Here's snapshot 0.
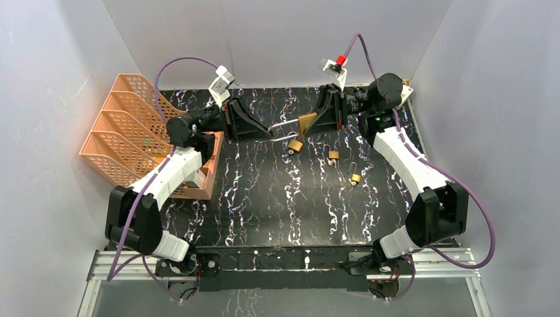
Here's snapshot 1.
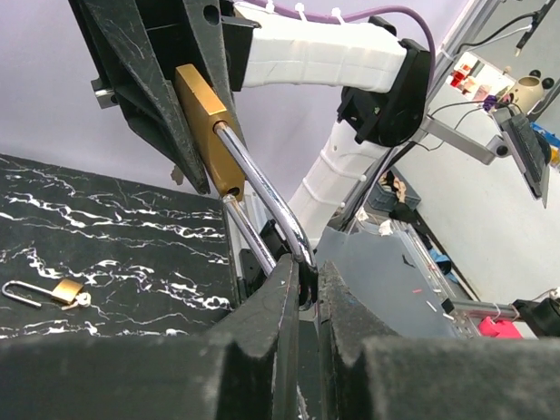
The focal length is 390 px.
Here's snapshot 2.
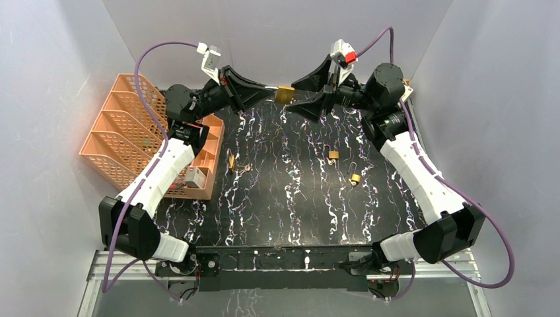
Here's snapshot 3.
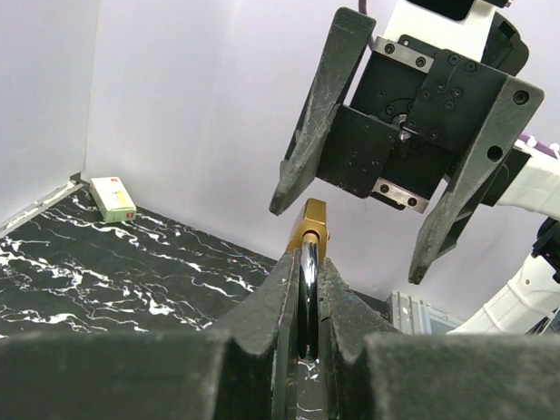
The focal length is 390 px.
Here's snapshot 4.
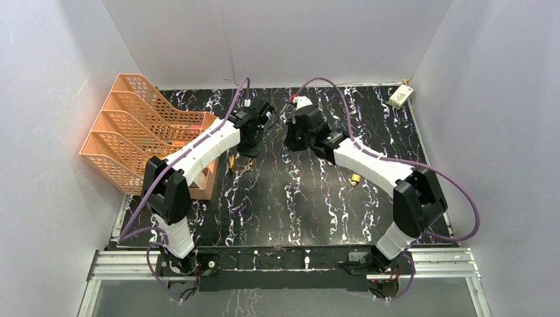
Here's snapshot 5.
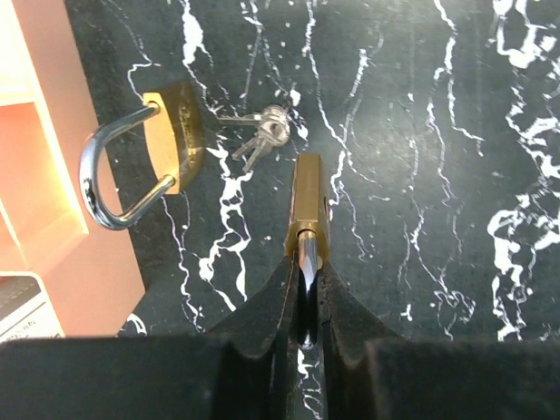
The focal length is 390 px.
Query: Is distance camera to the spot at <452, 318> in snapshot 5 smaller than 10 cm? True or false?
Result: False
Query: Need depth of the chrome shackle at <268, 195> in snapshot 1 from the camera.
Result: 14 cm
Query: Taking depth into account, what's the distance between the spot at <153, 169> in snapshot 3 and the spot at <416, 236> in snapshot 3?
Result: 58 cm
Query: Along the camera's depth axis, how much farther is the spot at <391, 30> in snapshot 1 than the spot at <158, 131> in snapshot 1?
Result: 22 cm
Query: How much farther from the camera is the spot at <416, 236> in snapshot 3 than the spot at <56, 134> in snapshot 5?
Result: 57 cm
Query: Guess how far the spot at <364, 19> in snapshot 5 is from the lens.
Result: 22 cm
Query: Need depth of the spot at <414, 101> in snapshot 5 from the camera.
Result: 23 cm
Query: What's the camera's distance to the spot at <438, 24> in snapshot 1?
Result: 72 cm
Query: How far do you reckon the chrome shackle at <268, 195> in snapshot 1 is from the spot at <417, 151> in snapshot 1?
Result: 337 cm
